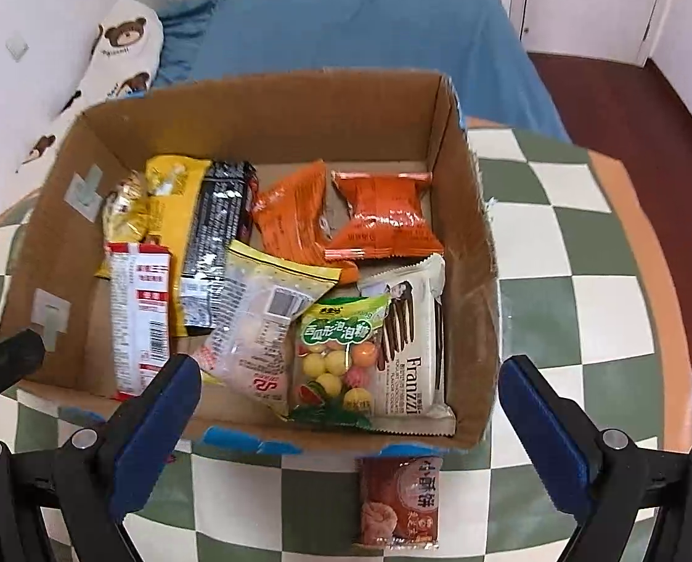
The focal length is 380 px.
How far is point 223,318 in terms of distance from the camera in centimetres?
25.3

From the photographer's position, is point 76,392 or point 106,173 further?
point 106,173

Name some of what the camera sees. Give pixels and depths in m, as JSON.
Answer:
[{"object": "candy bag", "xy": [335, 357], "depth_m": 0.244}, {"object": "checkered cloth", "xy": [585, 302], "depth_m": 0.268}, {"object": "brown-red packet", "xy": [400, 502], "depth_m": 0.239}, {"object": "open cardboard box", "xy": [252, 105], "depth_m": 0.277}]

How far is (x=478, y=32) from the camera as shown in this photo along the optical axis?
85.8 cm

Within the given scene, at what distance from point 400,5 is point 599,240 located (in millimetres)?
1088

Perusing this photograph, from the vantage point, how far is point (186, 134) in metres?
0.30

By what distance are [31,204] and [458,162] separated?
1.736 feet

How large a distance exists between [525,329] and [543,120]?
0.68 meters

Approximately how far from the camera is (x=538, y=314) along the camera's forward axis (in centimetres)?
27.0

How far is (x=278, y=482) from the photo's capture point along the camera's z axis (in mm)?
255

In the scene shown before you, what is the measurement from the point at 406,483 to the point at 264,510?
109mm

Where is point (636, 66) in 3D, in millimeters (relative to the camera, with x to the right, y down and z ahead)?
(1581, -1111, 1354)

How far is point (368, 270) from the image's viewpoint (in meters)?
0.29

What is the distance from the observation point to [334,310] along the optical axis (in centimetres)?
25.3

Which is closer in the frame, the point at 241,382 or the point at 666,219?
the point at 241,382

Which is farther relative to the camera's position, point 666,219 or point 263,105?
point 666,219

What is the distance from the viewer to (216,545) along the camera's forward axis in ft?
0.79

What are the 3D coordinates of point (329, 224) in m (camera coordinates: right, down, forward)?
(-0.013, -0.046, 0.308)
